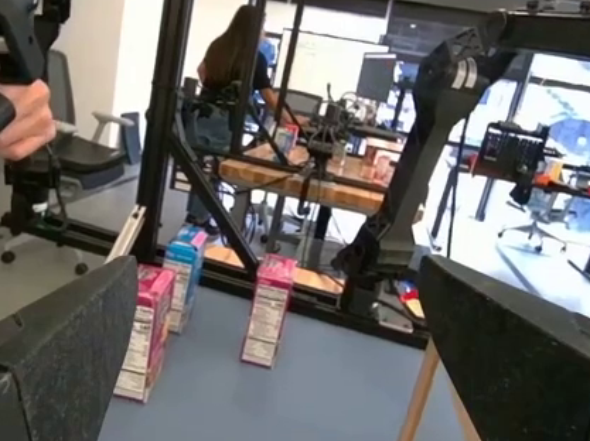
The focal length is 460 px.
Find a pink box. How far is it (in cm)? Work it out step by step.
Pixel: (279, 267)
Edge pixels: (258, 363), (279, 255)
Size in the image = sqrt((279 - 258)^2 + (363 - 255)^2) = 110 px
True size ≈ 13.5 cm
Distance = focal length * true size / size in the image = 460 * 13.5 / 110 = 56.5 cm
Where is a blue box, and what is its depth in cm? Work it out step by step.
Pixel: (184, 255)
Edge pixels: (169, 330), (190, 226)
Size in the image = sqrt((190 - 169)^2 + (330 - 226)^2) = 106 px
True size ≈ 13.7 cm
Distance = focal length * true size / size in the image = 460 * 13.7 / 106 = 59.5 cm
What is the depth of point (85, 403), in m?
0.079
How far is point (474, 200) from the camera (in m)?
3.986
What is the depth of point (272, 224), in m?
3.062
